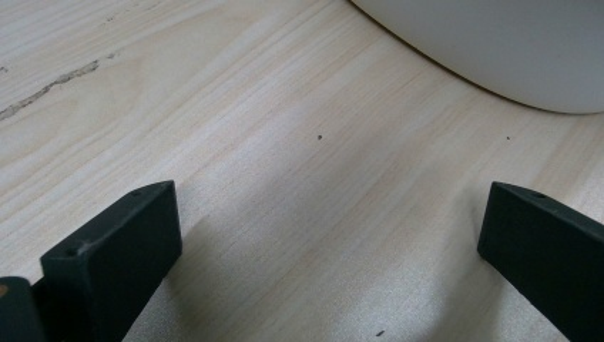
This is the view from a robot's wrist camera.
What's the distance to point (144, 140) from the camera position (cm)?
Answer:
approx. 11.7 cm
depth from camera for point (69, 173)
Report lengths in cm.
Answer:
approx. 11.0 cm
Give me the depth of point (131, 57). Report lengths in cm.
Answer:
approx. 13.5 cm
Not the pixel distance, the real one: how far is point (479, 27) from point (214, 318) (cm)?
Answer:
approx. 13.0 cm
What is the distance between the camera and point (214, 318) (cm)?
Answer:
approx. 9.0 cm
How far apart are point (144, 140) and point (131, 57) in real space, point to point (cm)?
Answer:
approx. 4.5 cm
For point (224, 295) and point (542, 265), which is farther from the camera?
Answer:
point (224, 295)
